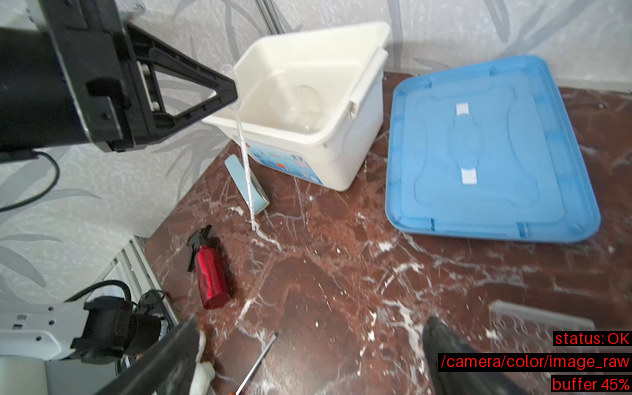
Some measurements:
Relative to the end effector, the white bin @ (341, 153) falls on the right.
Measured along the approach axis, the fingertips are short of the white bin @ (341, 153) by 11.2 inches.
